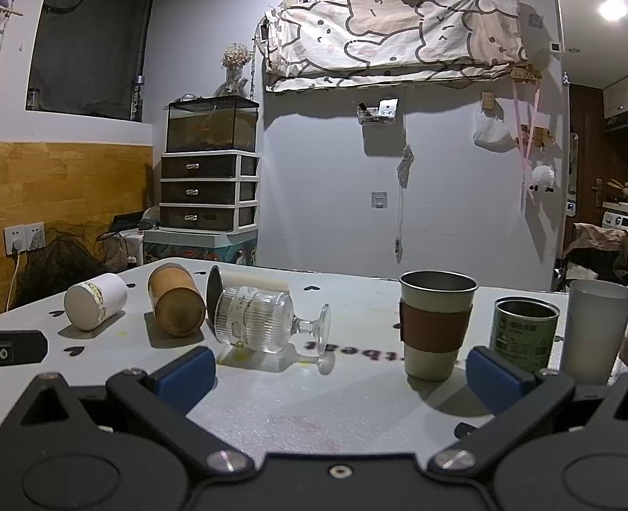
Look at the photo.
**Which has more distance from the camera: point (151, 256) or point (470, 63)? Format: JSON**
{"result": "point (151, 256)"}

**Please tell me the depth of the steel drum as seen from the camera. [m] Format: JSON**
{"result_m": null}

